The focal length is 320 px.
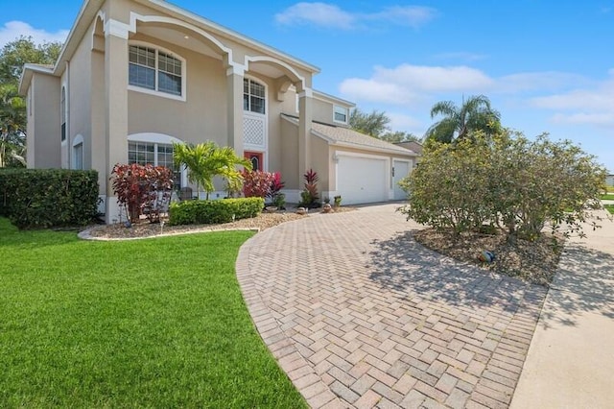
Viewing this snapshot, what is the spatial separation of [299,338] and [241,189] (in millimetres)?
9338

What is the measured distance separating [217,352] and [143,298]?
1.68 m

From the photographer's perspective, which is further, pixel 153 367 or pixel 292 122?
pixel 292 122

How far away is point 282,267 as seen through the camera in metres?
5.46

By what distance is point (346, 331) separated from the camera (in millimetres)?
3252

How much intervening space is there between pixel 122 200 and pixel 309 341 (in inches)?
310

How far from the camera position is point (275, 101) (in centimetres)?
1725

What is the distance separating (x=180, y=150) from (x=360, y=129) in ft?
121

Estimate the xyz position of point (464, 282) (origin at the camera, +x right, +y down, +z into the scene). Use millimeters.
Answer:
(2369, 1174, 4746)

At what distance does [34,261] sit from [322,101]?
18.8 meters

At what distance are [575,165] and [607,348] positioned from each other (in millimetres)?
4708

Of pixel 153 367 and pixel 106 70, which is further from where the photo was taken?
pixel 106 70

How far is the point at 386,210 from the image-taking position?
46.3 feet

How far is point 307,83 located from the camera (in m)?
15.9

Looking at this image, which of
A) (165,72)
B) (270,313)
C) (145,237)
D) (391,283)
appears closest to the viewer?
(270,313)

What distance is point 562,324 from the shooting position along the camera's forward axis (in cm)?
338

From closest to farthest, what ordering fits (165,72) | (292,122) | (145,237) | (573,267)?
1. (573,267)
2. (145,237)
3. (165,72)
4. (292,122)

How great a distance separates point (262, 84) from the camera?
54.5 feet

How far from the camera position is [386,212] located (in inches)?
524

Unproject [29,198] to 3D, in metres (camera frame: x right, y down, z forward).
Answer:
(-7.47, -0.17, 8.50)

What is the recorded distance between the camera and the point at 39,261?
5461 millimetres

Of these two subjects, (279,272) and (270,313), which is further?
(279,272)

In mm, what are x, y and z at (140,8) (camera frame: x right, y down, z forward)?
(-5364, -6322, 10188)
